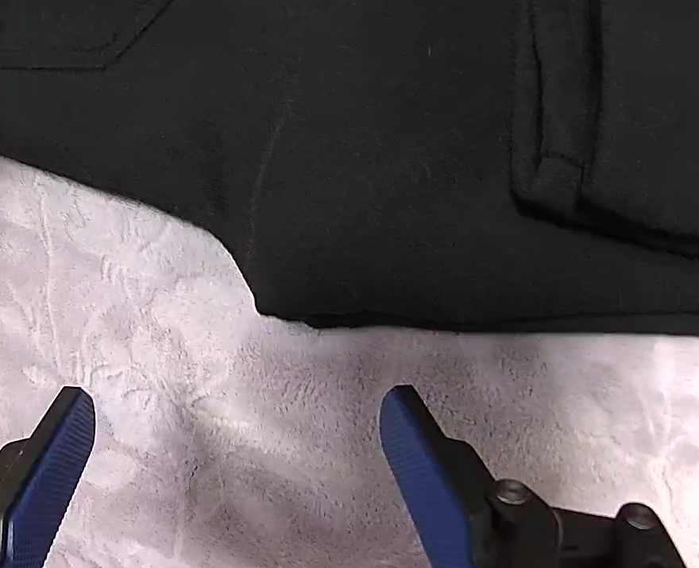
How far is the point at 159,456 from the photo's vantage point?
171 mm

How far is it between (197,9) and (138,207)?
0.071 m

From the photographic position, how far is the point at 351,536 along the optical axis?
0.526ft

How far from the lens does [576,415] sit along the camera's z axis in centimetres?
14.0

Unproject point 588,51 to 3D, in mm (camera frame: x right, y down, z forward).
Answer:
(76, -67, 123)

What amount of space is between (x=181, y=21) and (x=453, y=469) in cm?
15.0

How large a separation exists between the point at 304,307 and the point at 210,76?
77 mm

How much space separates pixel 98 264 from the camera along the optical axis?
0.161 meters

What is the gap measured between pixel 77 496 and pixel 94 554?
32 millimetres

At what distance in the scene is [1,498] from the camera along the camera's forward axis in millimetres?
64

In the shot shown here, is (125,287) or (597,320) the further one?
(125,287)

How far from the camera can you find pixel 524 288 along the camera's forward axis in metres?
0.130

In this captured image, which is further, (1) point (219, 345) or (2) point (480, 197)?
(1) point (219, 345)

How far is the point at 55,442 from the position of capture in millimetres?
84

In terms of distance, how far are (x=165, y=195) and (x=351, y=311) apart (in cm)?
6.9

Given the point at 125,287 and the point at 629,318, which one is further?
the point at 125,287

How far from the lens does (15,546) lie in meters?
0.058

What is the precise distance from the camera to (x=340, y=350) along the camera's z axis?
0.498 ft

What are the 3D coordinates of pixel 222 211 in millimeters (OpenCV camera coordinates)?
(-38, -22, 142)

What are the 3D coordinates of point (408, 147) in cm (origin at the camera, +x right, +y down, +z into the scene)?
(1.7, -3.7, 13.1)

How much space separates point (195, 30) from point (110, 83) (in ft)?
0.114
